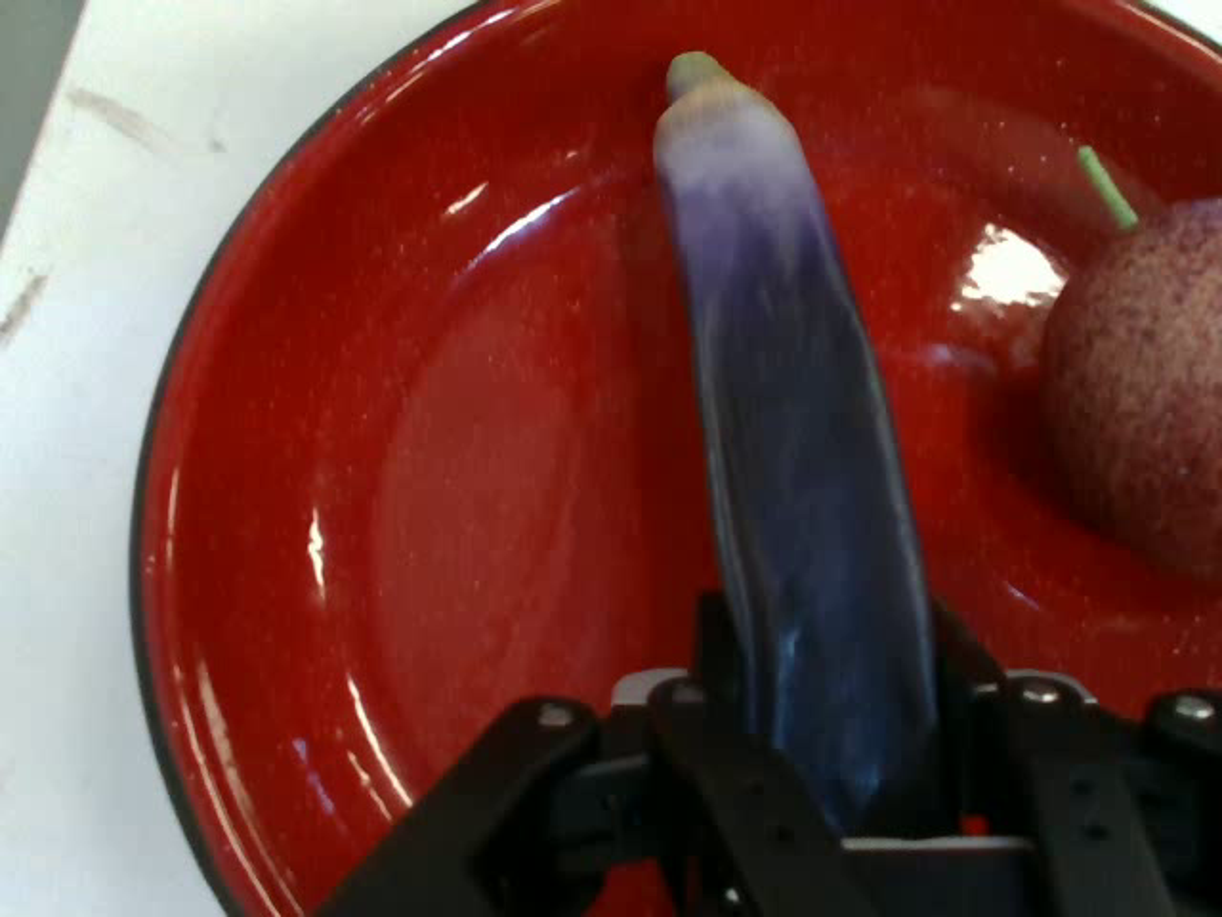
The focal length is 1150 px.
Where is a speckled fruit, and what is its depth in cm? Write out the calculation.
Position in the image: (1135, 323)
Opposite edges: (1132, 234), (1132, 545)
Apparent span = 545 − 234 = 311 px
Real span ≈ 5.4 cm
Depth = focal length × real span / apparent span = 1150 × 5.4 / 311 = 20.0 cm
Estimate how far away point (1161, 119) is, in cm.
23.4
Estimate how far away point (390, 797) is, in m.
0.222
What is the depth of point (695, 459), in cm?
24.3
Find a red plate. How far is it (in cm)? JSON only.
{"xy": [422, 511], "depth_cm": 24.3}
